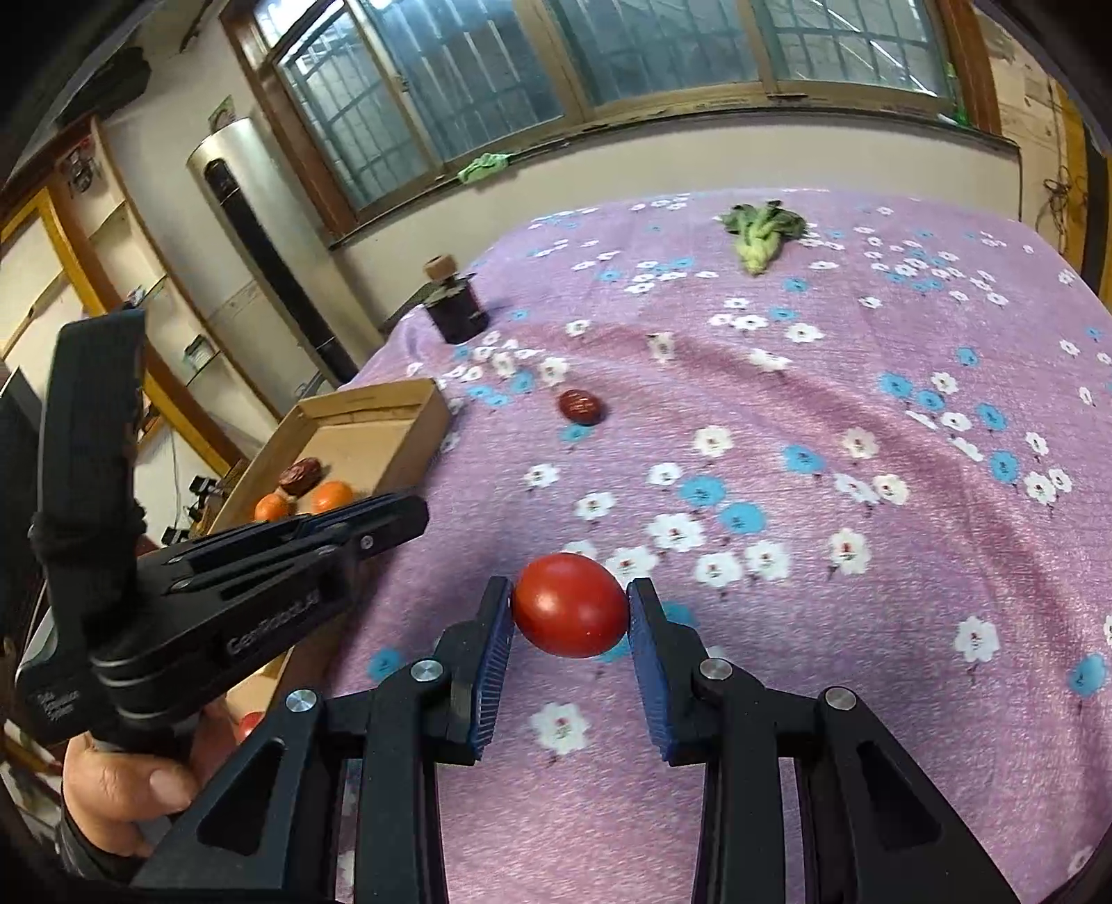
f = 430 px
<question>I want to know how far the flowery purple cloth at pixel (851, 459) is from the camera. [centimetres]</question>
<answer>18.5</answer>
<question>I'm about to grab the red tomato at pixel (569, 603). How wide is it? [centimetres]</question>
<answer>3.1</answer>
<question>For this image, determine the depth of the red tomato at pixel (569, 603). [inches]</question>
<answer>4.1</answer>
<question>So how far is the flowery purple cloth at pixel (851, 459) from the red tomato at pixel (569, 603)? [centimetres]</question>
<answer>17.1</answer>
